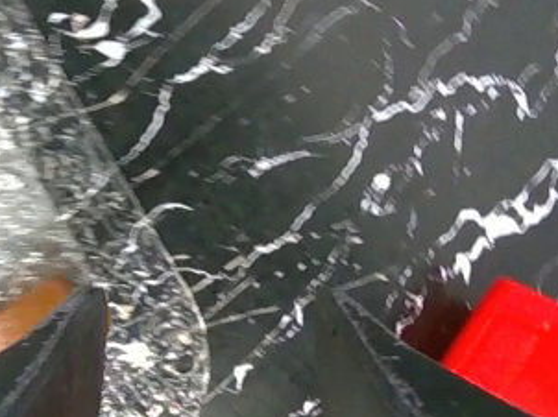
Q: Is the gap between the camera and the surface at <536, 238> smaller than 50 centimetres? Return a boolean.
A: True
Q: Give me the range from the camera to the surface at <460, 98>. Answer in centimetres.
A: 34.1 centimetres.
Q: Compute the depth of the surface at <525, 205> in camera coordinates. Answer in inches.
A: 13.9 inches.
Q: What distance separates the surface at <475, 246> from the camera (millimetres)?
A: 346 millimetres.
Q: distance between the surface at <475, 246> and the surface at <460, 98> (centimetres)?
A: 6.9 centimetres.
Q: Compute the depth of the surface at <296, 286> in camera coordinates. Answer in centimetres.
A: 31.9 centimetres.
